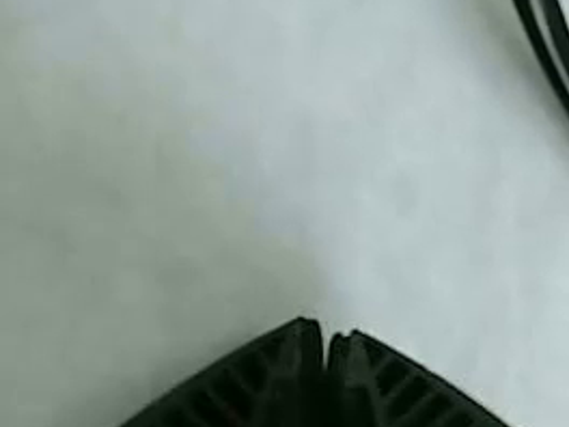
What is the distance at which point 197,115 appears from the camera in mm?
129

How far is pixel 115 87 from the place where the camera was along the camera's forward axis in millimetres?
128

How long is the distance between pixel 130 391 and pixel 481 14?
0.228 feet

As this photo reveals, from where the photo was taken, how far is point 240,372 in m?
0.12

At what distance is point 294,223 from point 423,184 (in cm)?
1.9

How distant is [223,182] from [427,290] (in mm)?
32

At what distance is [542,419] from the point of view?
0.14m

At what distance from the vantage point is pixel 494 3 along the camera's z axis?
130 mm

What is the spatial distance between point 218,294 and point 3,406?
31 mm

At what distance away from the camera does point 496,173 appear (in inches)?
5.23

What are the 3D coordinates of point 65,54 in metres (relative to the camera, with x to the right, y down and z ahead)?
(-0.027, -0.020, 0.127)

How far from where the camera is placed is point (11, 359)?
13.1 centimetres

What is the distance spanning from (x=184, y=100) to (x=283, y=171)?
1.6 cm

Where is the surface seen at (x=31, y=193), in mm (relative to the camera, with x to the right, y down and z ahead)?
(-32, -3, 128)

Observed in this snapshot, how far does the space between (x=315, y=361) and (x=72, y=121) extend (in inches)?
1.72

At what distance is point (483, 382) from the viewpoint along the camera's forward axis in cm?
13.7

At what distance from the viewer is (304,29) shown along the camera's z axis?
0.421ft

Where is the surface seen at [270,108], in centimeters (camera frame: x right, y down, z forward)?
(-0.2, -1.4, 12.9)
